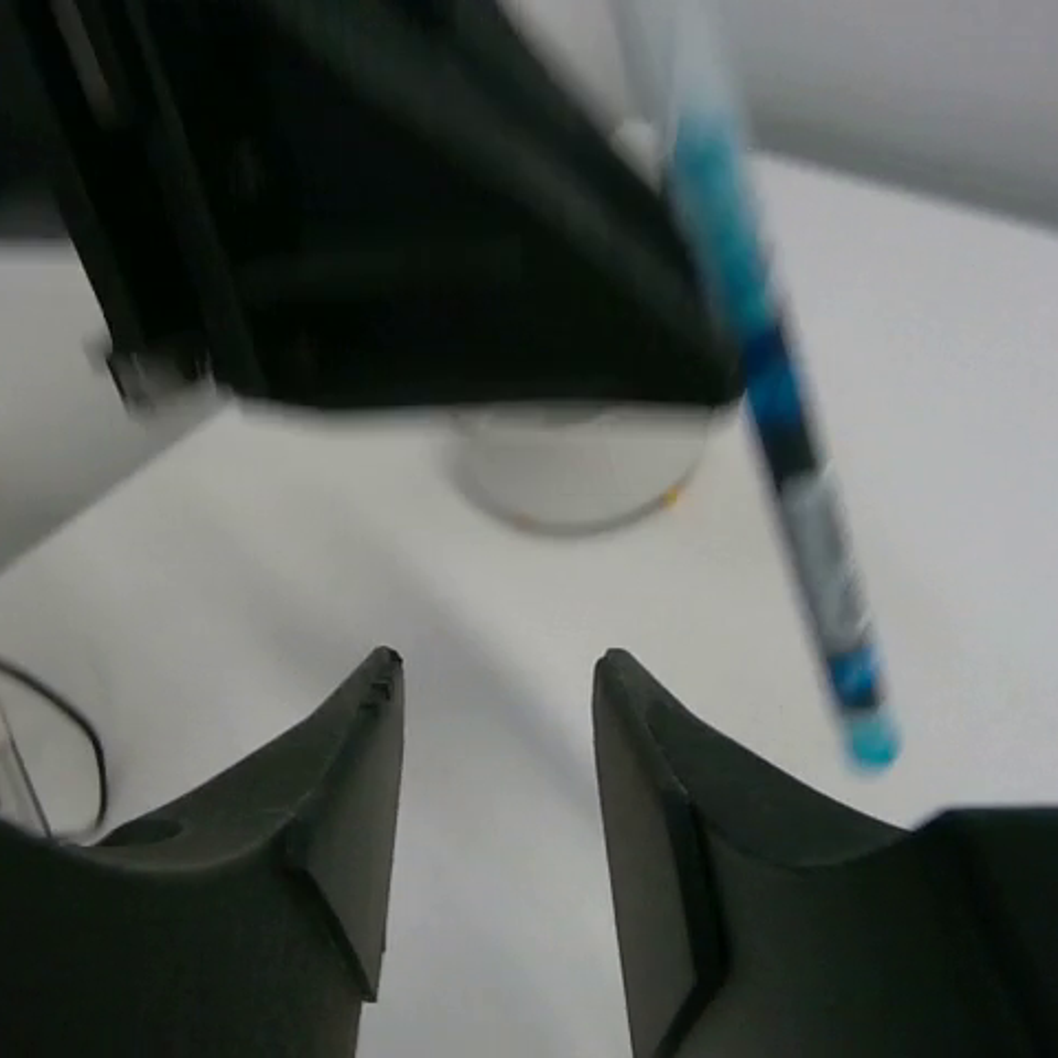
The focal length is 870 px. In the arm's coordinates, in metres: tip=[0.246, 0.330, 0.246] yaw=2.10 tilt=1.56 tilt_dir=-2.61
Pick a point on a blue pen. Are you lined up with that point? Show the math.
Blue pen: pixel (708, 177)
Going straight down, the gripper lands at: (690, 1013)
Gap right in the picture ~ 0.047 m
Gap up in the picture ~ 0.028 m
Picture right, in the arm's axes = (cos(yaw), sin(yaw)) = (cos(2.10), sin(2.10)) = (-0.505, 0.863)
Picture up, in the arm's axes = (-sin(yaw), cos(yaw)) = (-0.863, -0.505)
Move = gap right * picture right + gap up * picture up = 0.047 * (-0.505, 0.863) + 0.028 * (-0.863, -0.505) = (-0.048, 0.026) m
Target = tip + move = (0.246, 0.330) + (-0.048, 0.026) = (0.198, 0.356) m
Length of the move = sqrt((-0.048)**2 + 0.026**2) = 0.055 m
Lined up (within 0.02 m)? 0.055 >= 0.02, so no
